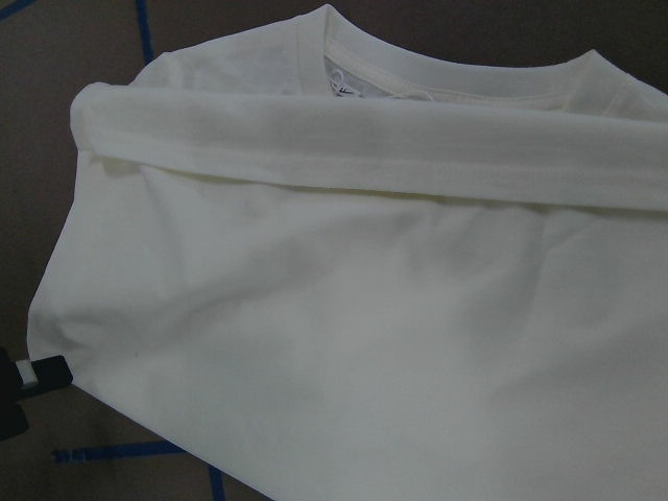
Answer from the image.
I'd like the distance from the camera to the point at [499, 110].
26.1 centimeters

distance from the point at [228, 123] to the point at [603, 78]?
22.1 centimeters

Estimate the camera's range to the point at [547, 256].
26.4 centimeters

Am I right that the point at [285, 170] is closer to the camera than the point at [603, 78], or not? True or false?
false

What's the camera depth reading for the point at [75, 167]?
39.7 centimeters

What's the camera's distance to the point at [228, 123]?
31.8 centimeters

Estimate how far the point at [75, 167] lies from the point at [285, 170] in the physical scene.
20.1 centimeters

